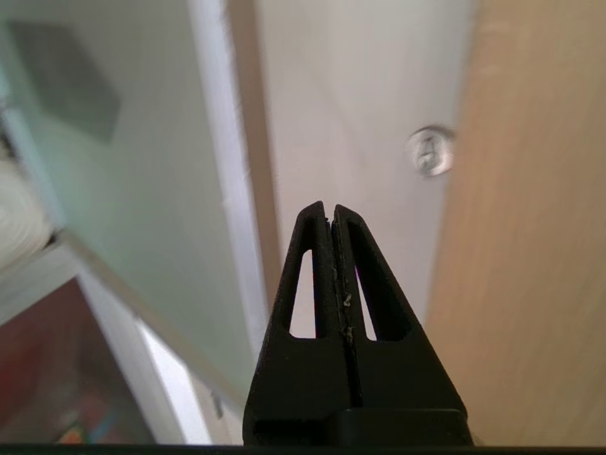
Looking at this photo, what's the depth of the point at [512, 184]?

I'd estimate 22.8 cm.

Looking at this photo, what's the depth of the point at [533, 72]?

I'd estimate 19.5 cm.

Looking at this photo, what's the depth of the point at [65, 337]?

I'd estimate 81.0 cm.

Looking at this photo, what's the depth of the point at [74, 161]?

I'd estimate 54.7 cm.

